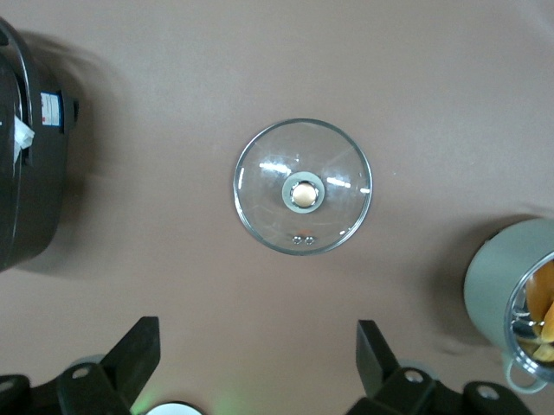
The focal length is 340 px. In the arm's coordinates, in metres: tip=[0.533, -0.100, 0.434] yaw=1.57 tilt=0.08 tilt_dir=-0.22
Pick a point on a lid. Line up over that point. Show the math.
Lid: pixel (303, 185)
Where the gripper would land: (278, 205)
Offset right in the picture ≈ 0.041 m
Offset up in the picture ≈ 0.041 m
Picture right, in the arm's axes = (cos(yaw), sin(yaw)) = (cos(1.57), sin(1.57)) = (0.001, 1.000)
Picture up, in the arm's axes = (-sin(yaw), cos(yaw)) = (-1.000, 0.001)
Move = offset right * picture right + offset up * picture up = 0.041 * (0.001, 1.000) + 0.041 * (-1.000, 0.001) = (-0.041, 0.041) m
Target = tip + move = (0.533, -0.100) + (-0.041, 0.041) = (0.492, -0.059) m
Distance to move = sqrt((-0.041)^2 + 0.041^2) = 0.058 m
Lined up before moving (within 0.02 m)? 0.058 >= 0.02, so no
